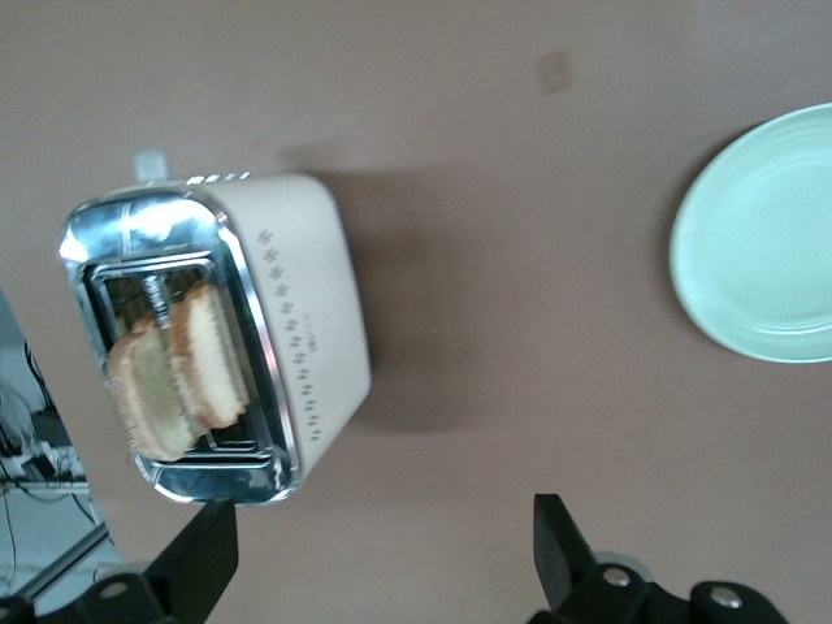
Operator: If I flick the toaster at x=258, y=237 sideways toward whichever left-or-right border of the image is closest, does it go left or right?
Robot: left
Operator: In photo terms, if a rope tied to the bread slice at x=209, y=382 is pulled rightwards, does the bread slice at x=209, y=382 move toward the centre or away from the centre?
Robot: toward the centre
